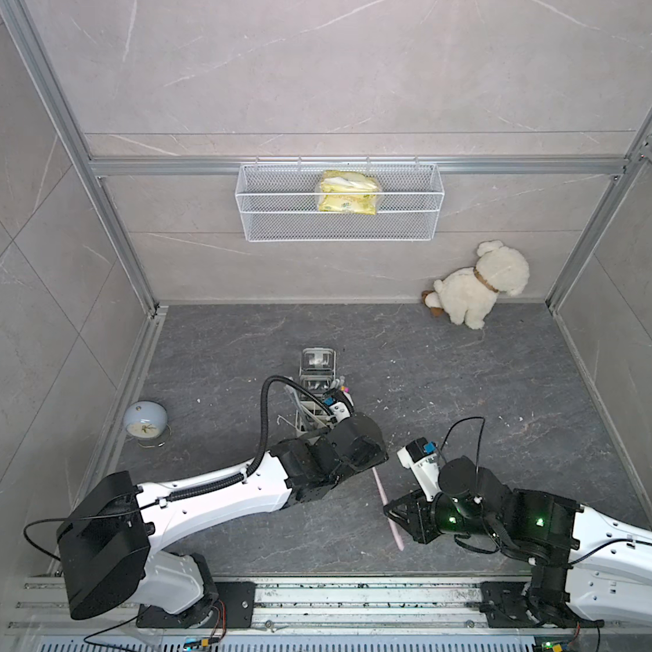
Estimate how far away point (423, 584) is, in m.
0.785
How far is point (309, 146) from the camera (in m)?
0.915
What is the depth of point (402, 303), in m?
1.253
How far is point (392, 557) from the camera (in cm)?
80.6
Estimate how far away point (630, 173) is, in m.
0.933
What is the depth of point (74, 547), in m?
0.448
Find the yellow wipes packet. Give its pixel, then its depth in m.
(342, 191), 0.895 m
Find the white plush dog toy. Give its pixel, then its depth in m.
(467, 296), 1.116 m
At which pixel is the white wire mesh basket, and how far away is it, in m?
(301, 202), 0.918 m
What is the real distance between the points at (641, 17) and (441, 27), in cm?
35.3
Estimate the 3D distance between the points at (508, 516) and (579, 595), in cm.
19.1
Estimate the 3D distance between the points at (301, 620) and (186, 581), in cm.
26.0
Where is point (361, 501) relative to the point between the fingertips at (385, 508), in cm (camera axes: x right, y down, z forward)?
-2.9, 4.4, 14.6
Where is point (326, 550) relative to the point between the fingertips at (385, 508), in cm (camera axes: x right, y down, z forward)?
-10.3, 11.5, 8.5
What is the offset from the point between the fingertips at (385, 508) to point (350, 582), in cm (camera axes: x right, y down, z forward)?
-5.6, 16.0, 5.8
